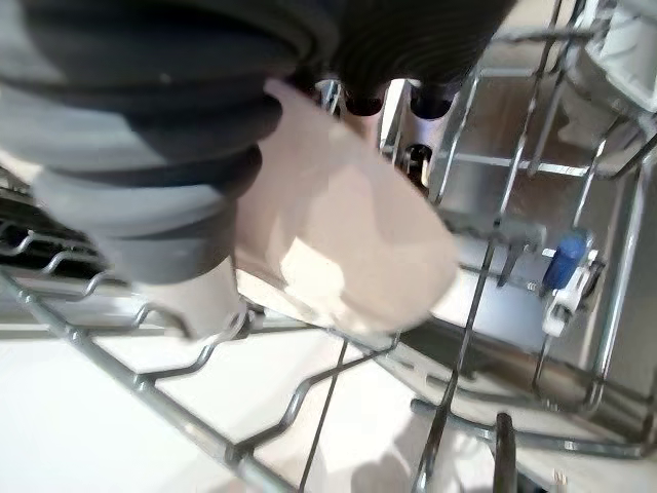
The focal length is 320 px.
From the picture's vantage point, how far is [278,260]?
98mm

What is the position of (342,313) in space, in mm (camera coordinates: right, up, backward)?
(10, -19, -114)

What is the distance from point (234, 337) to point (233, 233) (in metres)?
0.049

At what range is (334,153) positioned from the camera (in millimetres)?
86

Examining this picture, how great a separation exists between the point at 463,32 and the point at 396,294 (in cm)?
7.2

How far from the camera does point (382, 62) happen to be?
71mm

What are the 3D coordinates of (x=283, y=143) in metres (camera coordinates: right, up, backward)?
(-0.007, 0.029, -0.080)

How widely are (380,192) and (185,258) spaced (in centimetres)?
5.4

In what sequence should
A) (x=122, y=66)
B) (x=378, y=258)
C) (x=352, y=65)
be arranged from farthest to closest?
1. (x=378, y=258)
2. (x=352, y=65)
3. (x=122, y=66)

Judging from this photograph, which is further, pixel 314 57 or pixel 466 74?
pixel 466 74

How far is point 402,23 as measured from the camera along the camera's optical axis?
61 millimetres

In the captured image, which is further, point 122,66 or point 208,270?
point 208,270

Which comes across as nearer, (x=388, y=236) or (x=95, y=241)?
(x=95, y=241)

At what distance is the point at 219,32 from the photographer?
43mm

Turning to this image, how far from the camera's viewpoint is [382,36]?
0.063 meters

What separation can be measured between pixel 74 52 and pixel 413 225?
8.2 centimetres

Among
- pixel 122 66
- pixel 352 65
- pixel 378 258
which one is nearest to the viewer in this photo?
pixel 122 66

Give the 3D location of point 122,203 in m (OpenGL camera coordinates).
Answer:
(-0.033, 0.010, -0.056)

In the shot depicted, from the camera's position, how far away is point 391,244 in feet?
0.321

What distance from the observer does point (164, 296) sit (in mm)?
74

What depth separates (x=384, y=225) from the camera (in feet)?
0.307

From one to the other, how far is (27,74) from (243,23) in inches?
1.18

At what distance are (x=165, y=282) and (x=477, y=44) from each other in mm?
91
